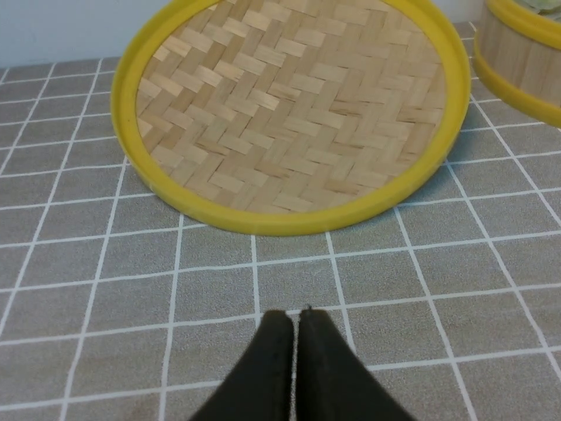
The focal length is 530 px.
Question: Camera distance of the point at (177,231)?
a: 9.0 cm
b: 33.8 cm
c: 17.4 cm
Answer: b

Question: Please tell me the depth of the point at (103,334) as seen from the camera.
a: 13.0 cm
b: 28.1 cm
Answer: b

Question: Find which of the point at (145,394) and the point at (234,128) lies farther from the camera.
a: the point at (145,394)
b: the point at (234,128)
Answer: b

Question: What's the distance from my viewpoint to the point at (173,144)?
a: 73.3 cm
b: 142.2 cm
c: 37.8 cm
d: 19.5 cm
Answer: c

